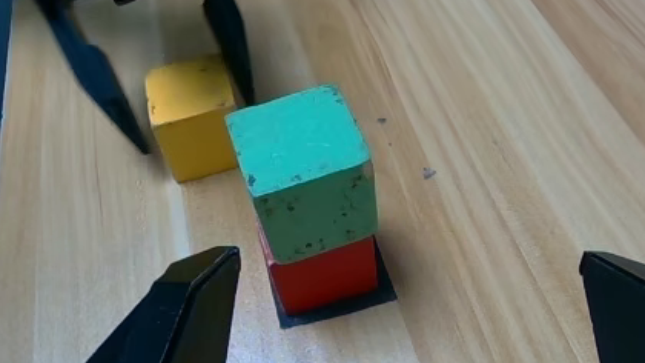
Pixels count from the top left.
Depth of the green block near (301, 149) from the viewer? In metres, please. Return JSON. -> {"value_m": 0.198}
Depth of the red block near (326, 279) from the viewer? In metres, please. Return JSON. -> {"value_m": 0.236}
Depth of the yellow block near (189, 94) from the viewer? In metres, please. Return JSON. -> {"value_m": 0.275}
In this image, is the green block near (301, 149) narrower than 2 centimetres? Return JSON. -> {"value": false}
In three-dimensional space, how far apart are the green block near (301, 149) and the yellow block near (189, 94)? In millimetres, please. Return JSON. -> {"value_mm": 104}
